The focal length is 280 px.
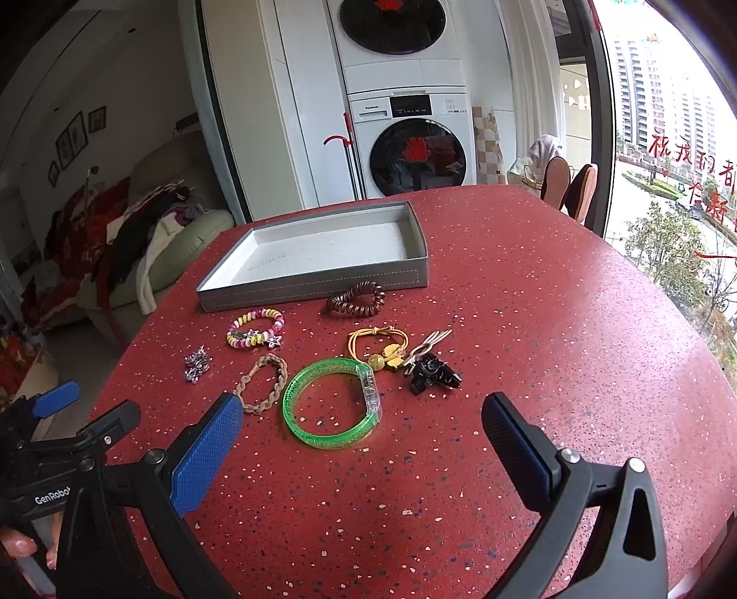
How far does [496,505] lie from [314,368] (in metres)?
0.170

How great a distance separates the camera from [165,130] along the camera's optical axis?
4.881 ft

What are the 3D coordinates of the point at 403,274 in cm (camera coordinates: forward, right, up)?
(29.6, 4.5, 4.3)

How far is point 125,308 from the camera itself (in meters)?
1.001

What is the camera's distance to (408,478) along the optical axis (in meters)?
0.153

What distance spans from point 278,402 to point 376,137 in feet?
4.491

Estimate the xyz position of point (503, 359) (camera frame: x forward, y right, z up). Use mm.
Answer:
(211, 117, -36)

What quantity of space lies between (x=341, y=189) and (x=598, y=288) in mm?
1383

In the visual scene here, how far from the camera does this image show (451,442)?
16.7cm

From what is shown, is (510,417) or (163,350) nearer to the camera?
(510,417)

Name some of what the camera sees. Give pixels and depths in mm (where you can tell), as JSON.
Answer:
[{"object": "green bangle", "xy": [332, 401]}, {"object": "grey tray", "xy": [313, 286], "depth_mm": 310}]

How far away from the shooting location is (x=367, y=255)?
0.382 m

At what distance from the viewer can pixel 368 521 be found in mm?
135

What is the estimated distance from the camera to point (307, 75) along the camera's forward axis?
1.009 metres

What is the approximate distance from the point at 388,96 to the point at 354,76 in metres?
0.195

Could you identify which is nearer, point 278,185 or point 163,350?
point 163,350

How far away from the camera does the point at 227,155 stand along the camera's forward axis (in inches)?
40.26

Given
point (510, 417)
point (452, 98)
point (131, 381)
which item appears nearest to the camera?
point (510, 417)
